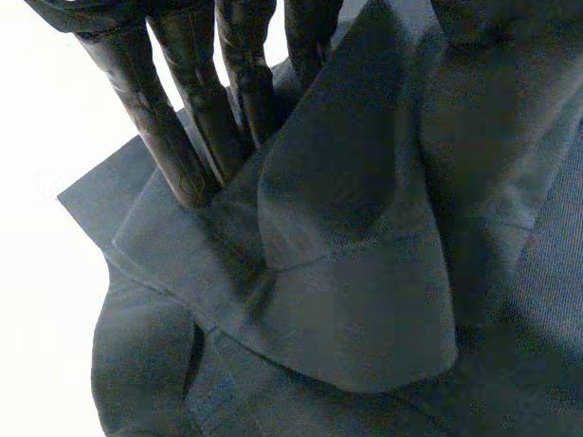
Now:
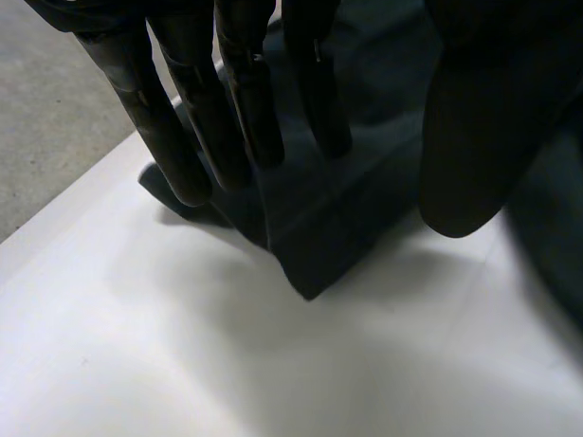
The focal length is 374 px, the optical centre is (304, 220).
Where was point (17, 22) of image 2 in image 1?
out of view
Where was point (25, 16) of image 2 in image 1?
out of view
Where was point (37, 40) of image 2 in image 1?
out of view
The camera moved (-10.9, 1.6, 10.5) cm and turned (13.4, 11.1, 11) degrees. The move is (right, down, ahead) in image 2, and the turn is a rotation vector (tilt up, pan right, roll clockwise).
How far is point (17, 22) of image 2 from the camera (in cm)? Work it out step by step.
In image 1: out of view, so can't triangulate
Depth ≈ 44.7 cm
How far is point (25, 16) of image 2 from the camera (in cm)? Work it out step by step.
In image 1: out of view, so can't triangulate
Depth ≈ 45.2 cm
